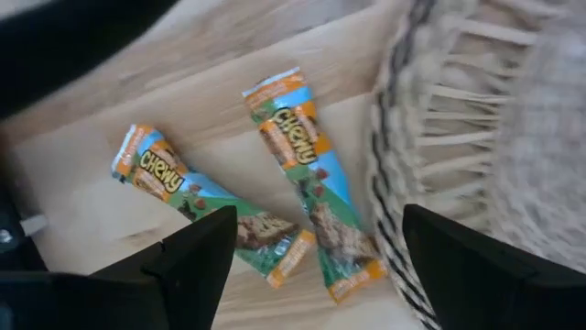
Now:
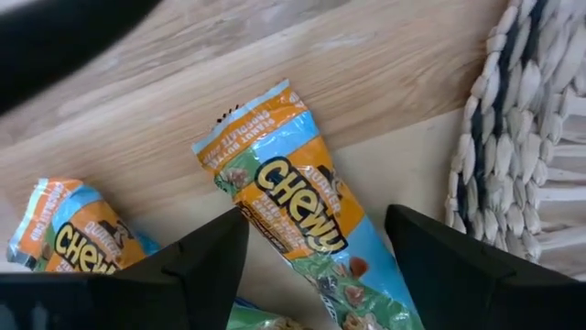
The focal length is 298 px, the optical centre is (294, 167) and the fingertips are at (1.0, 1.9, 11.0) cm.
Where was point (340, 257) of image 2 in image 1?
[312, 167]
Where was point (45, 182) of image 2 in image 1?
[134, 128]
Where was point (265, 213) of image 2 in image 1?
[275, 136]
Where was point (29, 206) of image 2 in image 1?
[123, 143]
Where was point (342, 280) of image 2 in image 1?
[312, 180]
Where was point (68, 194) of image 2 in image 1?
[146, 136]
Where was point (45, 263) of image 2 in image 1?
[133, 175]
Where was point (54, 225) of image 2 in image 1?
[139, 152]
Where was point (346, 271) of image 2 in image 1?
[315, 175]
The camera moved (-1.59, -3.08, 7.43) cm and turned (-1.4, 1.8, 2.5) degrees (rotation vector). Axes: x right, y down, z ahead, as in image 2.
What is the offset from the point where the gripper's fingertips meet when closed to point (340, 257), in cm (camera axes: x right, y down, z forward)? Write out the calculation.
Same point in image 1: (312, 167)
Lens distortion: small
With the camera's turn undone = (312, 167) rotated by (1.4, -1.8, -2.5) degrees = (302, 159)
Shift in y = 159 − 257 = -98 px
Pixels from centre = 159 − 167 = -8 px
Depth = (focal length × move down − pixels from centre × move ahead) / shift = (298 × (-3.08) − (-8) × 7.43) / (-98) = (-917.84 − (-59.44)) / (-98) = -858.4 / (-98) = 8.8 cm
Right of the camera = (x − centre x) × depth / focal length = (340 − 294) × 8.8 / 298 = 1.4 cm
Down from the camera = (y − centre y) × depth / focal length = (257 − 167) × 8.8 / 298 = 2.7 cm
Offset = (right, down, depth) − fingertips = (1.4, 2.7, 8.8) − (1.0, 1.9, 11.0) = (0.4, 0.8, -2.2) cm
Would the fingertips close on that exact spot? yes
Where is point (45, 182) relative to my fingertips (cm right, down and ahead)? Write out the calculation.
Same point in image 1: (134, 128)
Lens distortion: small
With the camera's turn undone = (134, 128) rotated by (1.4, -1.8, -2.5) degrees = (119, 127)
Shift in x = 119 − 45 = 74 px
Pixels from centre = 119 − 294 = -175 px
Depth = (focal length × move right − pixels from centre × move ahead) / shift = (298 × (-1.59) − (-175) × 7.43) / 74 = (-473.82 − (-1300.25)) / 74 = 826.43 / 74 = 11.2 cm
Right of the camera = (x − centre x) × depth / focal length = (45 − 294) × 11.2 / 298 = -9.4 cm
Down from the camera = (y − centre y) × depth / focal length = (182 − 167) × 11.2 / 298 = 0.6 cm
Offset = (right, down, depth) − fingertips = (-9.4, 0.6, 11.2) − (1.0, 1.9, 11.0) = (-10.4, -1.3, 0.2) cm
Would the fingertips close on that exact spot? no
